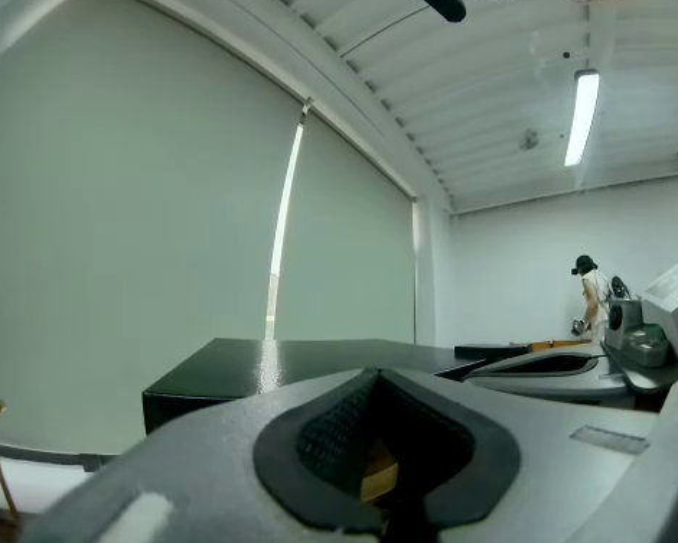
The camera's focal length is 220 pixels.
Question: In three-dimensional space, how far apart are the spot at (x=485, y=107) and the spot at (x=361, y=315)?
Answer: ~2.14 m

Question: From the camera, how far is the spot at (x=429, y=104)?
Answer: ~1.52 m

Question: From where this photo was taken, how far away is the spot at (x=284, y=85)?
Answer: ~1.19 m

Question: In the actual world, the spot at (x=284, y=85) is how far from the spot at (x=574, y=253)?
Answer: ~3.65 m

